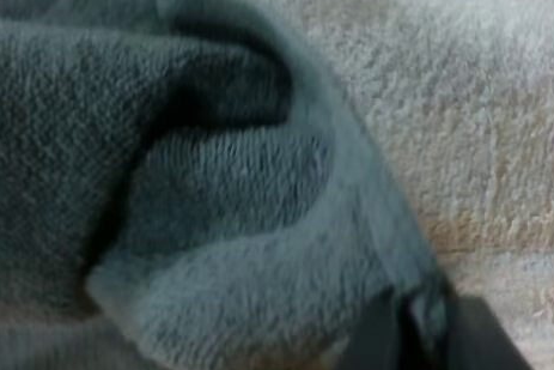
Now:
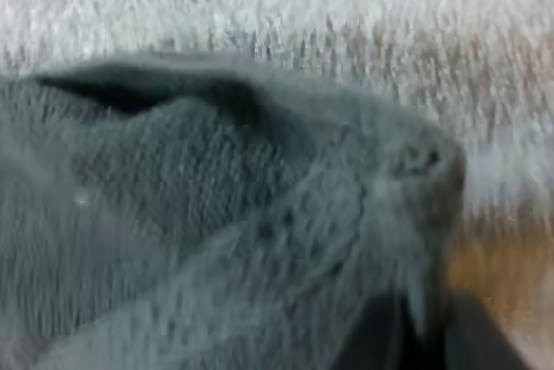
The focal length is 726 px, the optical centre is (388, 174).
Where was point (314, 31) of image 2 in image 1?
[468, 30]
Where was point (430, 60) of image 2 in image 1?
out of view
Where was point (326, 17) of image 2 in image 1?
[479, 20]
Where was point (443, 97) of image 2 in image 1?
out of view
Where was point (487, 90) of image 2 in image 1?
out of view
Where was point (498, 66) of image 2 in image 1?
out of view
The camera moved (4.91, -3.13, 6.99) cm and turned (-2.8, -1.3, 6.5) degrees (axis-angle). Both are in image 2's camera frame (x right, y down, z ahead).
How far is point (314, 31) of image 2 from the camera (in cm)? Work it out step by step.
Same point in image 1: (468, 30)
Lens distortion: small
Corrected for the turn = (468, 30) rotated by (2.8, 1.3, -6.5) degrees = (467, -17)
Parallax in x = 467 − 314 = 153 px
Pixels from centre = 467 − 388 = 79 px
Depth = (focal length × move right − pixels from centre × move ahead) / parallax = (726 × 4.91 − 79 × 6.99) / 153 = (3564.66 − 552.21) / 153 = 3012.45 / 153 = 19.7 cm
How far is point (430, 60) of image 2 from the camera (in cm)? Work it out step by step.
Same point in image 1: out of view, so can't triangulate
Estimated depth ≈ 18.7 cm
